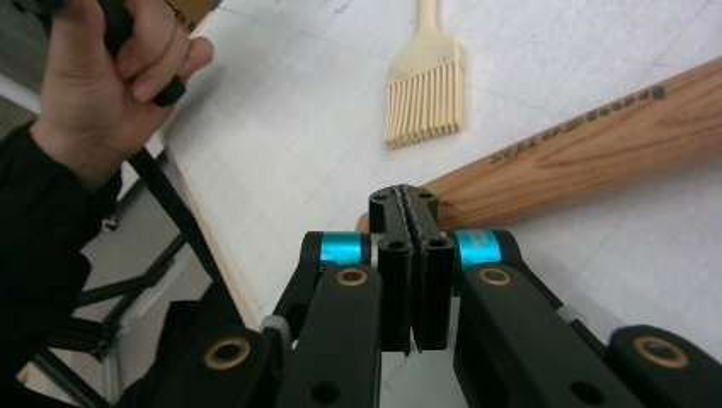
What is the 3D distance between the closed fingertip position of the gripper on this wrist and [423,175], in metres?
0.029

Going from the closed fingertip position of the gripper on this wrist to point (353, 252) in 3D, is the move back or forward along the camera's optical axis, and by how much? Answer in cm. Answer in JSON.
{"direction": "back", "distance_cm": 3.0}

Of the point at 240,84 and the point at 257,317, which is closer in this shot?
the point at 257,317

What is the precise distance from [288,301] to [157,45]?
0.230 m

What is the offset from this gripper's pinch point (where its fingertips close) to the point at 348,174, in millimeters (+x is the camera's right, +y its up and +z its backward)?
(-14, 19, -42)

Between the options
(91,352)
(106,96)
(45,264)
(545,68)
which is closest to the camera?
(545,68)

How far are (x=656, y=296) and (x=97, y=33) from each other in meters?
0.266

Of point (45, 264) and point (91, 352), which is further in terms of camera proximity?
point (91, 352)

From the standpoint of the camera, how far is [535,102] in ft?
0.395

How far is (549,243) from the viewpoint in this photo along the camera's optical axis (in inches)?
3.88

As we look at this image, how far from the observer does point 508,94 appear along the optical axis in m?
0.128

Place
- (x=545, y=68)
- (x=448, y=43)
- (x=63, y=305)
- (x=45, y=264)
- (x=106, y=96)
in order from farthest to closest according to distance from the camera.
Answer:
(x=63, y=305), (x=45, y=264), (x=106, y=96), (x=448, y=43), (x=545, y=68)

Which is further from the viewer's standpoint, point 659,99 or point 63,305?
point 63,305

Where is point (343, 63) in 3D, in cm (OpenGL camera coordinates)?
(-1.0, 7.4, -19.7)

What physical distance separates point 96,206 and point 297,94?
0.191 m

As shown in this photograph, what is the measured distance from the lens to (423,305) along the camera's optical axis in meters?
0.075

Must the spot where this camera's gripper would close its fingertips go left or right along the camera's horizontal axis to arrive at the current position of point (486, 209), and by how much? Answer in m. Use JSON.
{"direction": "right", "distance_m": 0.024}

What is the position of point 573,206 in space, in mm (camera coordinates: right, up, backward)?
(57, -1, -100)

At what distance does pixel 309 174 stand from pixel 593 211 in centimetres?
11.3

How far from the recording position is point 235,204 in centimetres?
19.2

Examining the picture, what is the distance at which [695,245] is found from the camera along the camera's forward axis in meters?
0.081

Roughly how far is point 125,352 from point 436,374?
64.18 inches

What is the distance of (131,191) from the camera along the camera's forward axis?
2.036 metres

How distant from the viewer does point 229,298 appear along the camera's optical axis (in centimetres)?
27.3

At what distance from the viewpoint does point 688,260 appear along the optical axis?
0.081 m

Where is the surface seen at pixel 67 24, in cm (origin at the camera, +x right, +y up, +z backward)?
(-15.2, 9.2, -19.0)

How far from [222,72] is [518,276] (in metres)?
0.288
